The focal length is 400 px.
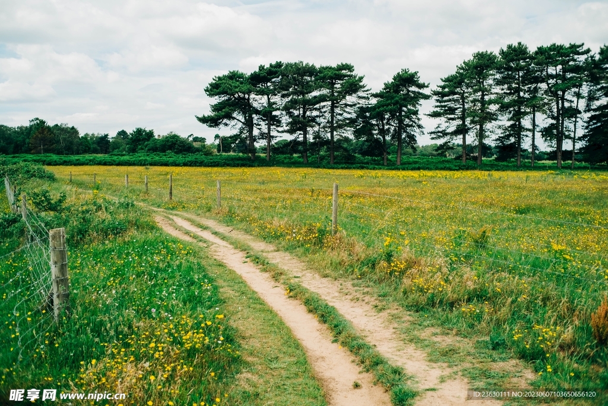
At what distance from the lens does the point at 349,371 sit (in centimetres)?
523

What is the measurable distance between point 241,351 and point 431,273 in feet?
12.7

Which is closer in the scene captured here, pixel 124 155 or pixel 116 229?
pixel 116 229

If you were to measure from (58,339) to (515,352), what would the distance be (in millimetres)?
5778

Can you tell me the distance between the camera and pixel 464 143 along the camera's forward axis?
64938 millimetres

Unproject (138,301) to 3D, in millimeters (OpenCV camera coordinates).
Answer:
(-2587, 1542, 6332)

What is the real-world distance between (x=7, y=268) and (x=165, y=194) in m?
15.4

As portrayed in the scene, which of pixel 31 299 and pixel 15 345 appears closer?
pixel 15 345

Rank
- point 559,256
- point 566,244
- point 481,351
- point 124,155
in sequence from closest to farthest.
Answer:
point 481,351, point 559,256, point 566,244, point 124,155

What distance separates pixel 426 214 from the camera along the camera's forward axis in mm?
15641

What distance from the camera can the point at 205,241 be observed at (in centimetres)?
1223

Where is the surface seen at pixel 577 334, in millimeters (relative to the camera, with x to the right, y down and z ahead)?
(3610, 1733, 5344)

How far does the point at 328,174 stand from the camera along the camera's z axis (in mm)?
42062

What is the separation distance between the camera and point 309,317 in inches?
269

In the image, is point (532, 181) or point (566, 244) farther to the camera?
point (532, 181)

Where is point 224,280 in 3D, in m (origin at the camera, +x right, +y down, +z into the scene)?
(-1.67, 1.64, 8.52)

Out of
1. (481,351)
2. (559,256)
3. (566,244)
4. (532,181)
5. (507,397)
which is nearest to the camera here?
(507,397)

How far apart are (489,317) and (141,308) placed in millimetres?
5229

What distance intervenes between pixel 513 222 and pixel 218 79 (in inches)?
2186

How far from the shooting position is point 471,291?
6.81 metres

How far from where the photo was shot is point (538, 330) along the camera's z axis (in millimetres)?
5547

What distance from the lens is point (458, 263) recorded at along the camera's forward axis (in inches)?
319

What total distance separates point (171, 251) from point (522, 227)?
10861mm
